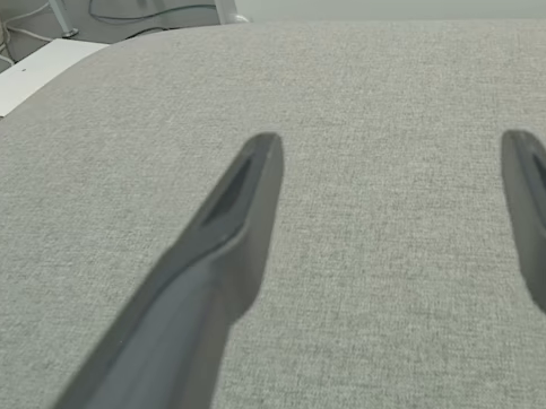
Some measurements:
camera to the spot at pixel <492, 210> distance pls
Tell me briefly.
I'd say 238 mm.
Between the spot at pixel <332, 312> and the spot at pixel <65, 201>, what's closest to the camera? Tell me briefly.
It's the spot at pixel <332, 312>.
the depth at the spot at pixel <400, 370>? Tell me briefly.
Roughly 201 mm.
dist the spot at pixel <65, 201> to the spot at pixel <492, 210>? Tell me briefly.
219 mm
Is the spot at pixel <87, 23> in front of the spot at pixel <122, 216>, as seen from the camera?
no
